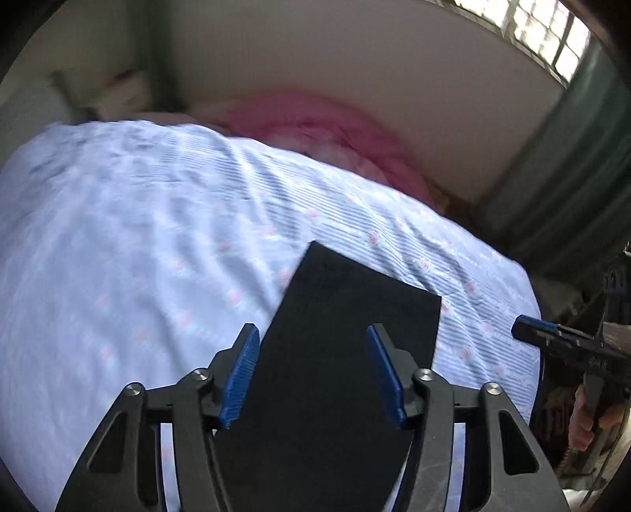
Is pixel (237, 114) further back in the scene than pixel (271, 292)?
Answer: yep
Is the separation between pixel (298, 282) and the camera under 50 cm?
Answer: yep
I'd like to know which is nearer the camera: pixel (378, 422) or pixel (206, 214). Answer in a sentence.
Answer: Checking pixel (378, 422) against pixel (206, 214), the one with less depth is pixel (378, 422).
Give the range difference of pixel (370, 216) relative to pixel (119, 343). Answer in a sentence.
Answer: With pixel (119, 343) set to zero depth, pixel (370, 216) sits at 13.0 cm.
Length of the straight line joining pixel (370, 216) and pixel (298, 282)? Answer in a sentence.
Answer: The estimated distance from pixel (298, 282) to pixel (370, 216) is 15.1 cm.
